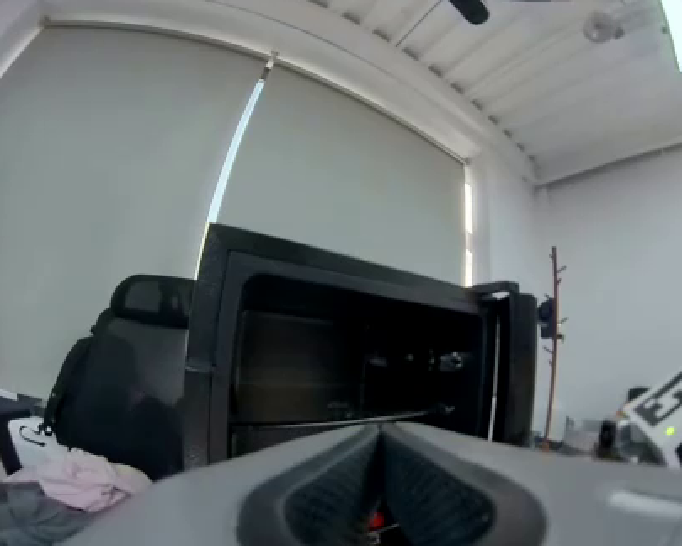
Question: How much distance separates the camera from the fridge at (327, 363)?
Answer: 0.51 meters from the camera.

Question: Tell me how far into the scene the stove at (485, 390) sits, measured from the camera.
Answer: The camera can't see the stove from here.

